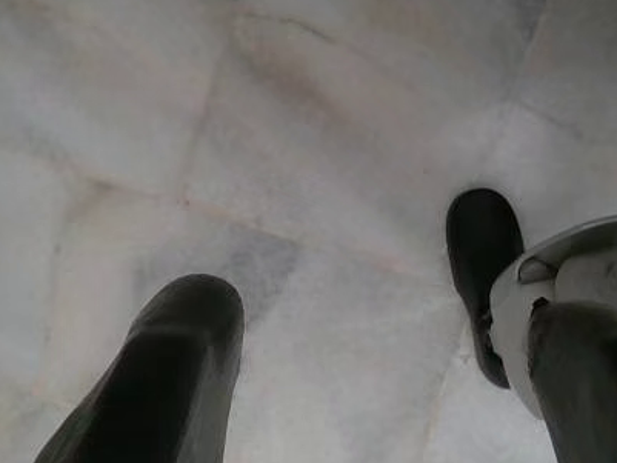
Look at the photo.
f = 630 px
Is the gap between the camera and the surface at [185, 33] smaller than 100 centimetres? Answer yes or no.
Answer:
yes
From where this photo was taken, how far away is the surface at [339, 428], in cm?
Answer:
roughly 65.4 centimetres
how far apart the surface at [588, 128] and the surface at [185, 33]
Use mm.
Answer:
roughly 408 millimetres
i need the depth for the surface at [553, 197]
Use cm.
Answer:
roughly 59.9 centimetres
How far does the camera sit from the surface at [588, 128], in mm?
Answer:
roughly 588 millimetres
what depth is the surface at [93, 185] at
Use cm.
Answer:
roughly 67.7 centimetres
